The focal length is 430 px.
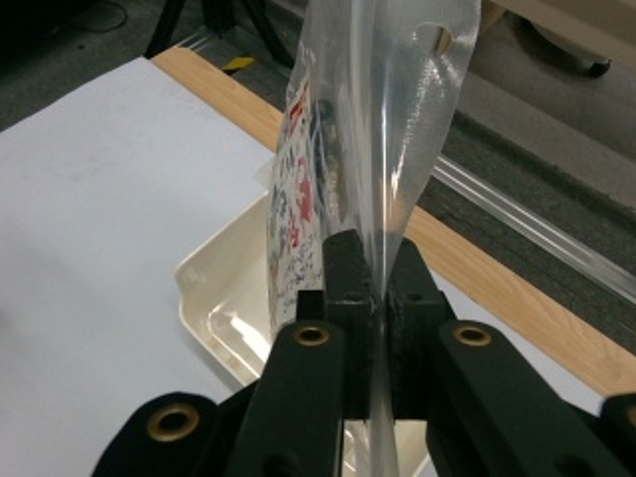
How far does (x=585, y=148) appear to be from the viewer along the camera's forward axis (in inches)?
54.09

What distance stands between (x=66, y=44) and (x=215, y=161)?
4.681ft

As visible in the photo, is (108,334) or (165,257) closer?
(108,334)

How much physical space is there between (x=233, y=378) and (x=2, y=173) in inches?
14.01

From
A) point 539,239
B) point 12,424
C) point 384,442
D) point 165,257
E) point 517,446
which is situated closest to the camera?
point 517,446

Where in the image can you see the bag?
(374, 120)

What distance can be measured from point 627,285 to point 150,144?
4.024ft

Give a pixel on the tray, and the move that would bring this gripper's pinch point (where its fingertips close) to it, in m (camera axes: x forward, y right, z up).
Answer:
(213, 289), offset (0.289, -0.107, -0.040)

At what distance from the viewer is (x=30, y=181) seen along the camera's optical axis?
486 millimetres

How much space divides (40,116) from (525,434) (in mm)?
630

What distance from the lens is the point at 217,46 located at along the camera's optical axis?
1591 mm

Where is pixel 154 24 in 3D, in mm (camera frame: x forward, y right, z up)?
(1638, -620, 809)

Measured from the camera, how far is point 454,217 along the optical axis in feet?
4.061

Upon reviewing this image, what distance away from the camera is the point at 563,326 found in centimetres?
44.7

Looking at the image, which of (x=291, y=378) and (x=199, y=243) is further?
(x=199, y=243)

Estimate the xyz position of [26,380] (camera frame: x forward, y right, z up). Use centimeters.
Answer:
(38.1, -25.5, -12.5)

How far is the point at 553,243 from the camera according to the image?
1192 mm

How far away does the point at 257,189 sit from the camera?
1.620 feet

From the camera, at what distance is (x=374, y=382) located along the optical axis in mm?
81
